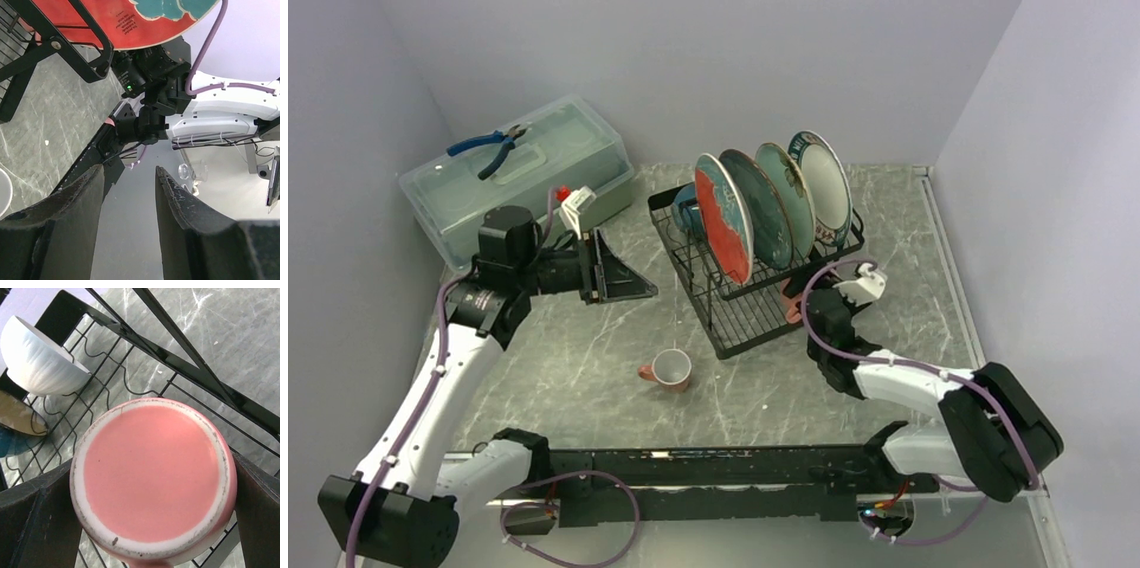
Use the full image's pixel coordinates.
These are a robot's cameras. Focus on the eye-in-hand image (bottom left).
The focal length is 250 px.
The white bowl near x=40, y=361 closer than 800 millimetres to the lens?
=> Yes
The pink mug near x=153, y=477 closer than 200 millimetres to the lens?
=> Yes
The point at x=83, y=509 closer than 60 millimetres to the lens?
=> No
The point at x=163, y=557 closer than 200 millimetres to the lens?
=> Yes
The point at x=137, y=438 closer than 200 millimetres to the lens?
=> Yes
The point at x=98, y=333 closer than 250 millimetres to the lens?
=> No
